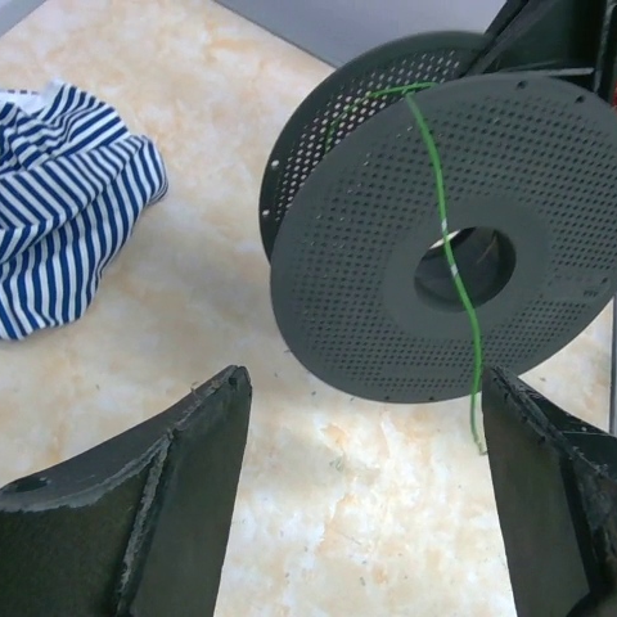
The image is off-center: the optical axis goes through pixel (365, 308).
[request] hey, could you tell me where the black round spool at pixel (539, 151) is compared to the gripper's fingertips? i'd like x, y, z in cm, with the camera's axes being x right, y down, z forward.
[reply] 7.7, -8.9, 9.5
